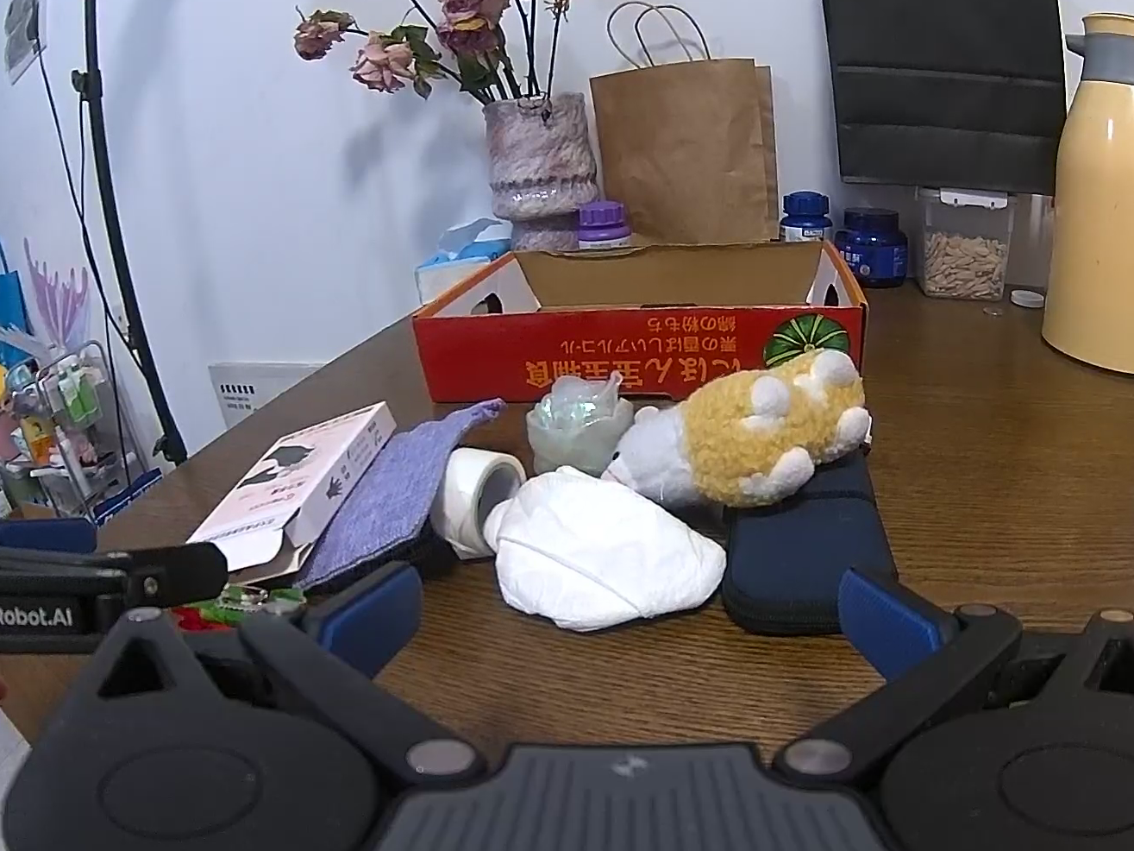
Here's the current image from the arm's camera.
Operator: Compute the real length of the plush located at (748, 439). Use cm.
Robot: 12.8cm.
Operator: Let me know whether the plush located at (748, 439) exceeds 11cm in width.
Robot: No.
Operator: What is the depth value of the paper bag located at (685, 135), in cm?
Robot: 67.2cm.
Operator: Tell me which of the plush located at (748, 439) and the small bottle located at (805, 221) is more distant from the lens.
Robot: The small bottle.
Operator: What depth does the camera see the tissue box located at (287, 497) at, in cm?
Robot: 29.6cm.
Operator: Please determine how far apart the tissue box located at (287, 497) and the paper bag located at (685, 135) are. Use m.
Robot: 0.572m.
